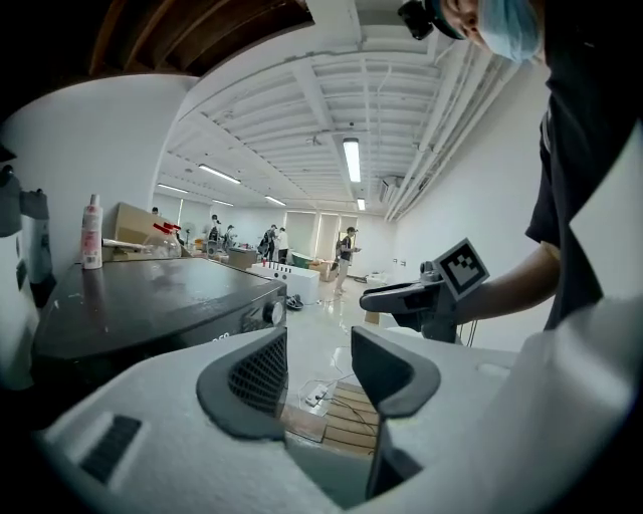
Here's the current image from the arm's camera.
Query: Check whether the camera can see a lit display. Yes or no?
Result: no
Query: Locate the small dial with one point. Write none for anything that's not in the picture.
Result: (272,312)
